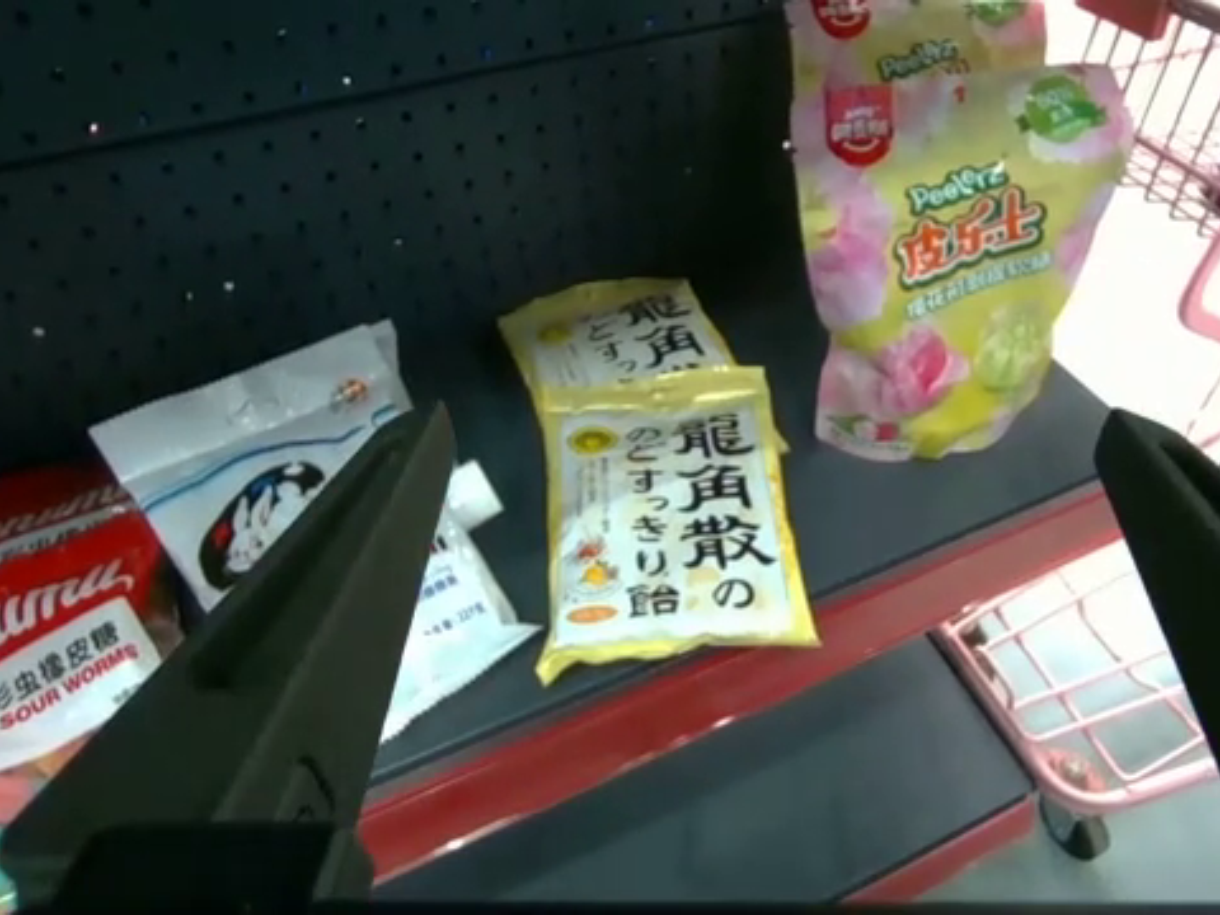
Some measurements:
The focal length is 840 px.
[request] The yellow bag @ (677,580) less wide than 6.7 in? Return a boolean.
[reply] True
